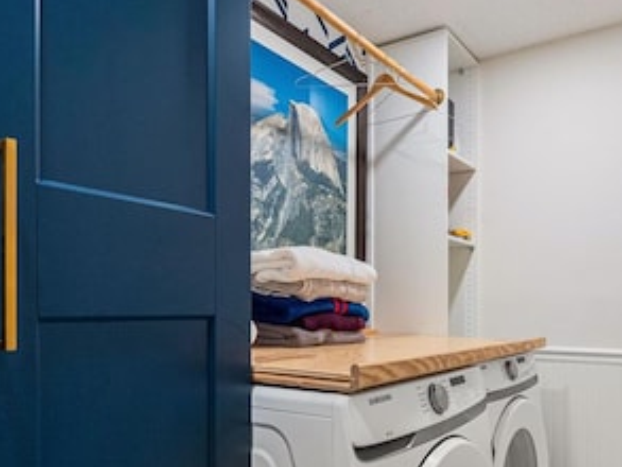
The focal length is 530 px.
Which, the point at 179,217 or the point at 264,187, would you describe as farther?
the point at 264,187

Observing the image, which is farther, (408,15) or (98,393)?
(408,15)

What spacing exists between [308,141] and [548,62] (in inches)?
44.9

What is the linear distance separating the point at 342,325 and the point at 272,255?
1.10 ft

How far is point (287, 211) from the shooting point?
201 centimetres

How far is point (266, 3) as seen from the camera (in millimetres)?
2028

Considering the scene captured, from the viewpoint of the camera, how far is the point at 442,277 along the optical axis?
2146 millimetres

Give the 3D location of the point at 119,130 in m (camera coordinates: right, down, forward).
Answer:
(-0.26, -0.13, 0.82)

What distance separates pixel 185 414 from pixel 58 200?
371mm

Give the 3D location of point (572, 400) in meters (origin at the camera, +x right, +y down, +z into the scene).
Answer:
(1.12, 0.71, 2.06)

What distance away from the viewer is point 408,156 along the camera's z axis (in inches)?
90.5

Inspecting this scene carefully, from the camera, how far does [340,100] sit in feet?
7.49

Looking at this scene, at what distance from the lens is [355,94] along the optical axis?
2.38 meters

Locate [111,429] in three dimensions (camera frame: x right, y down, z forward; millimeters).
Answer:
(-275, 281, 759)

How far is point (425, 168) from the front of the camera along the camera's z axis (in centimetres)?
224

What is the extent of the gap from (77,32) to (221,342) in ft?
1.60

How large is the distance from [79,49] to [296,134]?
1.30 m

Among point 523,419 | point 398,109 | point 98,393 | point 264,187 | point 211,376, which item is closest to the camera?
point 98,393

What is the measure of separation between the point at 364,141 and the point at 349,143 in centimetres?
11

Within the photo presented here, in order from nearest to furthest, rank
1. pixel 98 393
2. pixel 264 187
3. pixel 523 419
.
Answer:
1. pixel 98 393
2. pixel 523 419
3. pixel 264 187

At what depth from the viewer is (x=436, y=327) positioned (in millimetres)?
2139

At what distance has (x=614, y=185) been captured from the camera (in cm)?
210

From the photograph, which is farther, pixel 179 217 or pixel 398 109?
pixel 398 109
